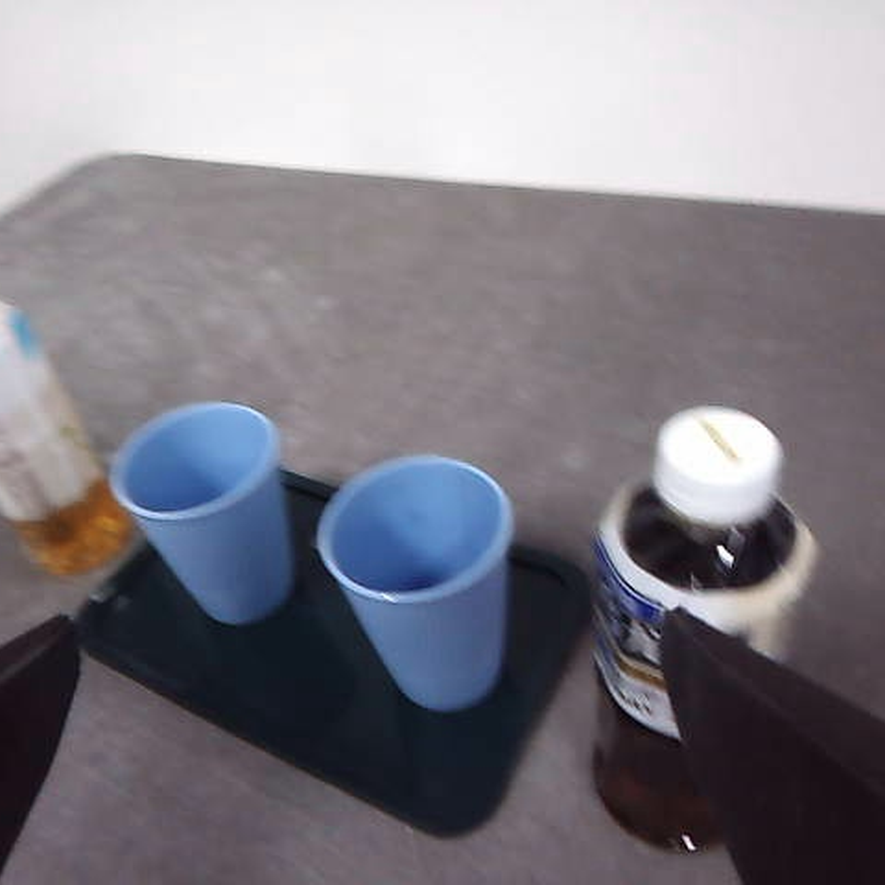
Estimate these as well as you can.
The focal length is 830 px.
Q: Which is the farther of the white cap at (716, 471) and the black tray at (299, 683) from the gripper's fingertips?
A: black tray
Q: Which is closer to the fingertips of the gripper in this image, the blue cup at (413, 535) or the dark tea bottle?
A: dark tea bottle
